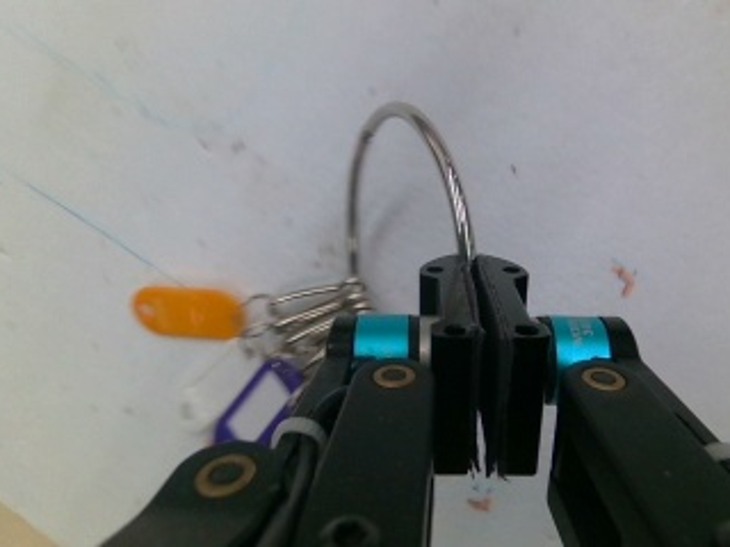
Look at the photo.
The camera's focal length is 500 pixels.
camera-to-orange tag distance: 20 cm
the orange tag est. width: 2 cm
